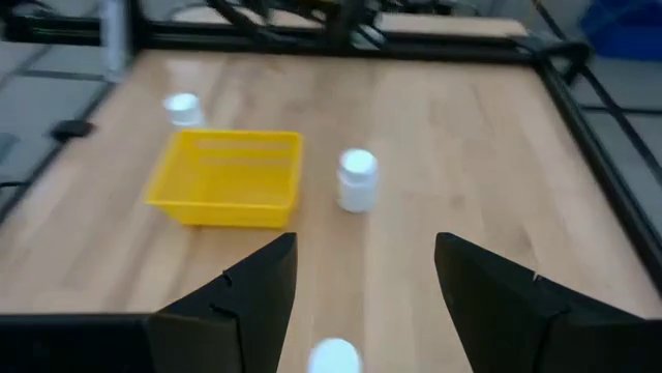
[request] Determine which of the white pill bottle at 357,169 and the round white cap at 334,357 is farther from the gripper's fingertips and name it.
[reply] white pill bottle
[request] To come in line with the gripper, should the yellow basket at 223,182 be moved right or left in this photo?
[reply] right
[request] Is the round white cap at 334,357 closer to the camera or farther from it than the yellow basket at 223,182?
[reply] closer
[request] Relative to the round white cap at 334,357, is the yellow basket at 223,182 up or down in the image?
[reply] up
